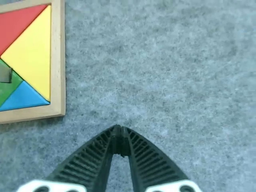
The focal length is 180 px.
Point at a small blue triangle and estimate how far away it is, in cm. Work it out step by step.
Pixel: (24, 98)
Edges: (21, 82), (25, 107)
Span in pixels = √((25 − 21)² + (107 − 82)²) = 25 px
Physical span ≈ 2.3 cm
Distance from the camera = focal length × physical span / span in pixels = 180 × 2.3 / 25 = 16.6 cm
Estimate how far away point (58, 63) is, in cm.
15.7
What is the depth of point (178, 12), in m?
0.161
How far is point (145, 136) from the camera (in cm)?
14.1
